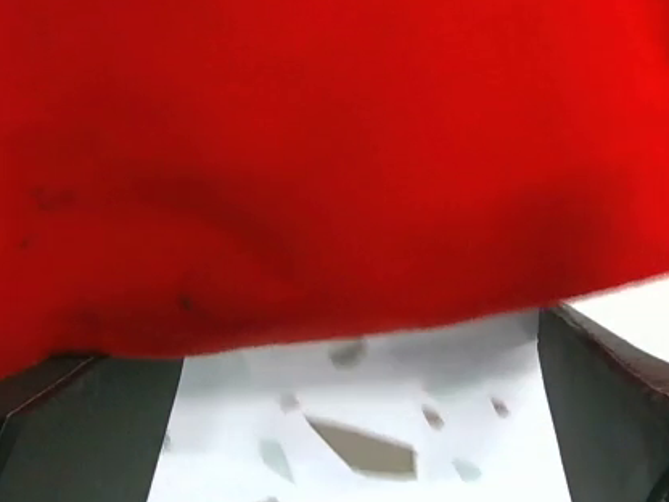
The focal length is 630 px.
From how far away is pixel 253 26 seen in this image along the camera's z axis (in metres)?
0.12

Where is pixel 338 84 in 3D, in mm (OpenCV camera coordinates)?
(1, -34, 125)

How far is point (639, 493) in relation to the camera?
8.8 centimetres

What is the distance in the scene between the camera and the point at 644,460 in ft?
0.28

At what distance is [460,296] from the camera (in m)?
0.14

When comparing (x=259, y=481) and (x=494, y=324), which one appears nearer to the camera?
(x=494, y=324)

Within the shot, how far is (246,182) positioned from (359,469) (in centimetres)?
8.7

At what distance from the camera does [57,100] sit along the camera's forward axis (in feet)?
0.43

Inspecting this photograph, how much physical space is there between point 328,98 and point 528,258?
0.06 m

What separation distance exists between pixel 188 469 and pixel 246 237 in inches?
2.98

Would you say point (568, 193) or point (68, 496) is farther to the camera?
point (568, 193)

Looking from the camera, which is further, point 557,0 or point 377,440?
point 377,440

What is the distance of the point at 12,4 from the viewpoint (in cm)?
12.4

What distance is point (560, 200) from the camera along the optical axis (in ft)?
0.42

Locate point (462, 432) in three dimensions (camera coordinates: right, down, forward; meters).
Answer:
(0.034, 0.047, 0.164)

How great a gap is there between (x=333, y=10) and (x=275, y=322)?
0.07m

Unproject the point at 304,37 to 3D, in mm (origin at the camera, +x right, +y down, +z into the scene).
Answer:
(-6, -42, 122)

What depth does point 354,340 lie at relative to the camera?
0.15 metres

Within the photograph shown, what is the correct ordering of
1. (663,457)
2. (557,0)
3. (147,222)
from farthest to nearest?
1. (147,222)
2. (557,0)
3. (663,457)

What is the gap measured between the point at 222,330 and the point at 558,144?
0.272 feet

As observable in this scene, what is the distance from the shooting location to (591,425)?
10.8 centimetres

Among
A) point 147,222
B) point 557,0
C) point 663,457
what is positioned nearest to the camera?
point 663,457

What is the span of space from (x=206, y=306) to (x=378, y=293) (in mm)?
37
